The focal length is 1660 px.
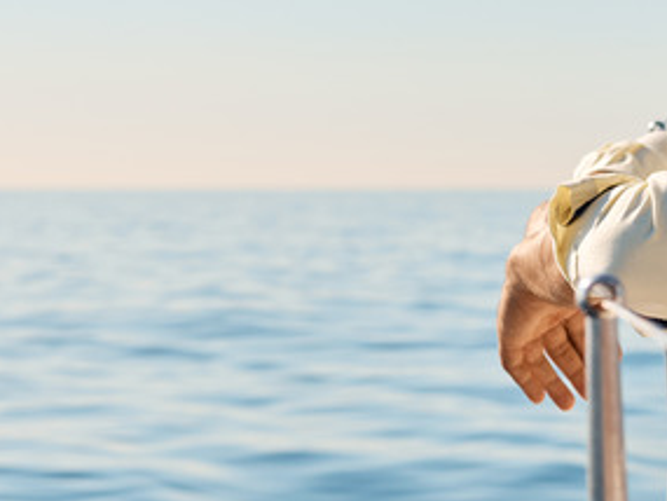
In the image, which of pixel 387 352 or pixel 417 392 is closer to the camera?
pixel 417 392

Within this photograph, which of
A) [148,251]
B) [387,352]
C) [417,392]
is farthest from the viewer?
[148,251]

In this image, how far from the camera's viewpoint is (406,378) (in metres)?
11.2

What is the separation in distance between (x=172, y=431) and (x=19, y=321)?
9.26 meters

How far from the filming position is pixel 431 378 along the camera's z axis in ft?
36.7

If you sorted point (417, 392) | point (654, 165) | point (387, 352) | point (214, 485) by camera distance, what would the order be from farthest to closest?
point (387, 352), point (417, 392), point (214, 485), point (654, 165)

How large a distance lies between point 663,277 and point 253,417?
25.5ft

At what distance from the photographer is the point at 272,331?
50.0 ft

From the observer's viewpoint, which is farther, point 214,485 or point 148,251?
point 148,251

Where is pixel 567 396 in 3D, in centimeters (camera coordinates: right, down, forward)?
(31, 20, 220)

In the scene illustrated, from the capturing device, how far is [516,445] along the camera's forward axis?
26.1 ft

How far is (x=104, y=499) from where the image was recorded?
22.4ft

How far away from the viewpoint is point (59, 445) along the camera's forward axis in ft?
27.5

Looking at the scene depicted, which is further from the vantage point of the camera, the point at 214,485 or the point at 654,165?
the point at 214,485

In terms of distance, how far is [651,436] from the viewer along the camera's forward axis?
8165mm

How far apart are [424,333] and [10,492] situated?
26.5ft

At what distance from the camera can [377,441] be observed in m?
8.25

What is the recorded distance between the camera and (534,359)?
2.15 m

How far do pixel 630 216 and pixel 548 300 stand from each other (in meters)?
0.34

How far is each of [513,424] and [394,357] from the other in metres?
4.09

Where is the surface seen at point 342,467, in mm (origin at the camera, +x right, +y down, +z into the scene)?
(45, 970, 7477)

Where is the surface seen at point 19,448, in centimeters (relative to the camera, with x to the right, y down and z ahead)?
(-152, 97, 832)

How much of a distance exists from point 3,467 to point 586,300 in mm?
6738
